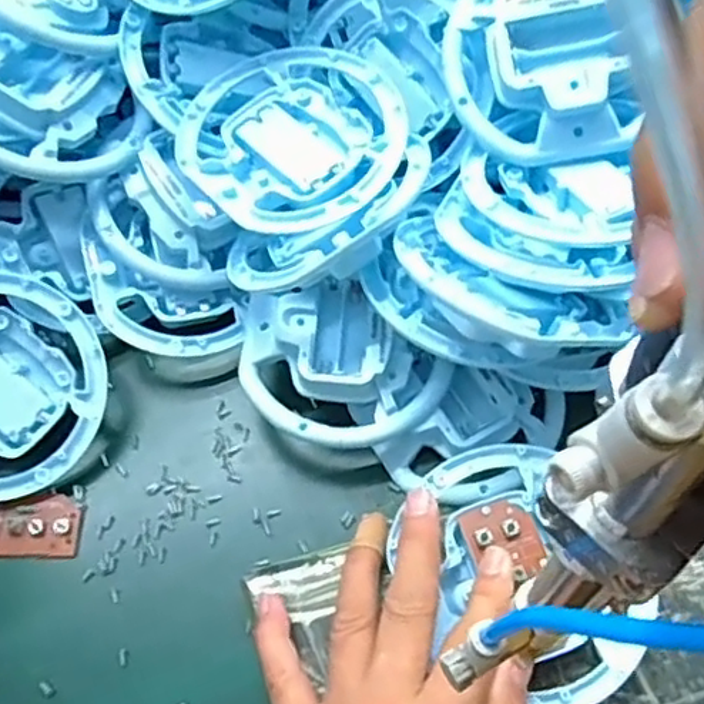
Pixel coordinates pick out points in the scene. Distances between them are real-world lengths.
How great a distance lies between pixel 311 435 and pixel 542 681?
142 millimetres

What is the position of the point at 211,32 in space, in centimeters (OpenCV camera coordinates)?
(-7.4, -16.8, 43.4)

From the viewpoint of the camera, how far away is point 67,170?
0.395 meters

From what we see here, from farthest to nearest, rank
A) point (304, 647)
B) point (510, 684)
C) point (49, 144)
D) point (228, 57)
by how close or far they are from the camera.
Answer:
point (228, 57) > point (49, 144) > point (304, 647) > point (510, 684)

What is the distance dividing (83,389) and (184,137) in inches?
5.11

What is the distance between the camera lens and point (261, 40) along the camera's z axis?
444mm

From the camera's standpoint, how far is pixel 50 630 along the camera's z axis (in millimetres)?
366

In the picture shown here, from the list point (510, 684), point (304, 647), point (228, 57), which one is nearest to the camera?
point (510, 684)

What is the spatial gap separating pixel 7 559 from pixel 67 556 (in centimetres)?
2.7

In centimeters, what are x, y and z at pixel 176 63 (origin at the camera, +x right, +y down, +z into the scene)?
(-8.8, -14.5, 41.5)

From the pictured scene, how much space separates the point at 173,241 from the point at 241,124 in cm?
6.6

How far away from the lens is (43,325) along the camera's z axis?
0.402 metres

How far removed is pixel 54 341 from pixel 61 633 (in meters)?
0.136

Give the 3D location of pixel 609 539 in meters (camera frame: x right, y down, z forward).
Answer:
(0.046, 0.033, 0.144)

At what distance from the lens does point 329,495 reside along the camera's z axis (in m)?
0.387

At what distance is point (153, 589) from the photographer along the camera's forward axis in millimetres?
373

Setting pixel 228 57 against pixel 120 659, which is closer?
pixel 120 659

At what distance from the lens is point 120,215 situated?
1.408 ft

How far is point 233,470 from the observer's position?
394 millimetres

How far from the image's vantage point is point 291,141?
0.390 m

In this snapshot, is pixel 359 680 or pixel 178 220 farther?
pixel 178 220

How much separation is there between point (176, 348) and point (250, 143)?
0.105 meters

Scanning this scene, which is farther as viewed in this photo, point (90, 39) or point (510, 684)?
point (90, 39)
